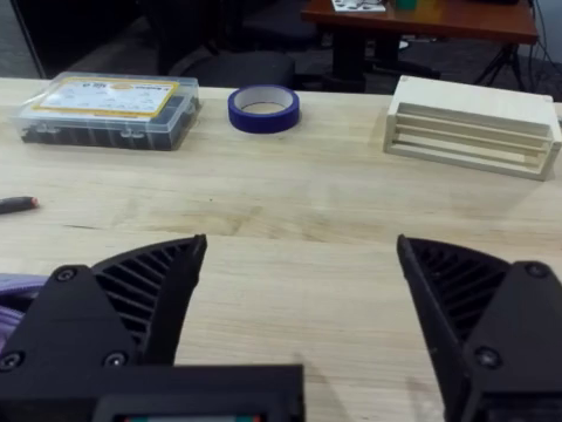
For the spot at x=103, y=45 versus the spot at x=182, y=97, closer to the camera is the spot at x=182, y=97.
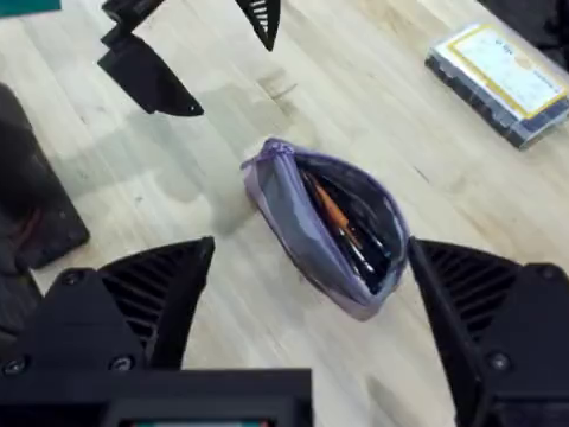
For the orange-red pen at x=331, y=205 versus the spot at x=345, y=82, closer to the camera is the orange-red pen at x=331, y=205.
